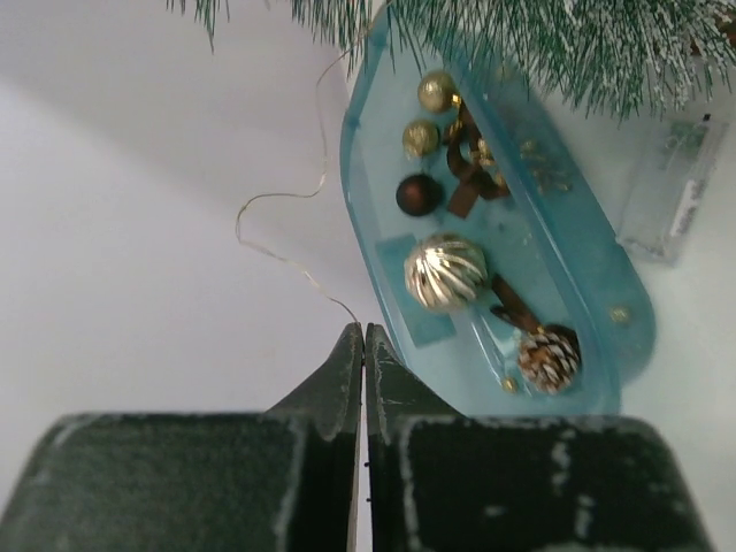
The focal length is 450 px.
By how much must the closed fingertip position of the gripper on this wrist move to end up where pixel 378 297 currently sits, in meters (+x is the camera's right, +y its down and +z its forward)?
(0.009, 0.001, 0.328)

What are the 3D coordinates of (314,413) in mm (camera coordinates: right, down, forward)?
(-10, 23, 77)

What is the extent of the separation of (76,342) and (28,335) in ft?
0.161

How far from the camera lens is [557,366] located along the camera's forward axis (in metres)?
0.324

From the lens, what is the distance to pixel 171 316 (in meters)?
0.567

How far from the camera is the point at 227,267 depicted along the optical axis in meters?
0.598

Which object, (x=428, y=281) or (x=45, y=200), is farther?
(x=45, y=200)

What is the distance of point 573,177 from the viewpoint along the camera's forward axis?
1.018 feet

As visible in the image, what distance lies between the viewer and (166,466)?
0.105 ft

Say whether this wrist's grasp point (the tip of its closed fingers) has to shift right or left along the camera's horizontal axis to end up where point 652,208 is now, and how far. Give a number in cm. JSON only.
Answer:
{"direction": "right", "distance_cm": 17.0}

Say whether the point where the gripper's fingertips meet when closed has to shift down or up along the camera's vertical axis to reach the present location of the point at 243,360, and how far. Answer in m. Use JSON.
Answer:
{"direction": "down", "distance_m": 0.088}

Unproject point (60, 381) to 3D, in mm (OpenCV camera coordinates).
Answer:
(-361, 118, 515)

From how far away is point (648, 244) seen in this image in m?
0.274

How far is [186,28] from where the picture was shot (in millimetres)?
627

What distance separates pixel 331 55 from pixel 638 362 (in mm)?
618

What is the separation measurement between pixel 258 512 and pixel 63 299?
2.012 ft

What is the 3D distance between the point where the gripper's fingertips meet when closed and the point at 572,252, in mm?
156

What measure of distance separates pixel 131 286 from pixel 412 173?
1.218 ft

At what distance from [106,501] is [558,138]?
349 millimetres

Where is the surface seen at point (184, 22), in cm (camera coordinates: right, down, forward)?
(-26.4, -36.2, 62.7)

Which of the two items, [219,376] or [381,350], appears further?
[219,376]

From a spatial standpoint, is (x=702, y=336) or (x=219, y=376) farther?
(x=219, y=376)

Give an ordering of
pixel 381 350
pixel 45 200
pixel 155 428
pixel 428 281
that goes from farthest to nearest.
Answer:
pixel 45 200, pixel 428 281, pixel 381 350, pixel 155 428

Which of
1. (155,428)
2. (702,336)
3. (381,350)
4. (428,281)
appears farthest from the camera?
(428,281)

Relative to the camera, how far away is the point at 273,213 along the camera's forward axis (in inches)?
24.81

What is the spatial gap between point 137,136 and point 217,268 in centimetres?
20.2

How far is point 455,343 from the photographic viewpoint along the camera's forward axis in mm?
456
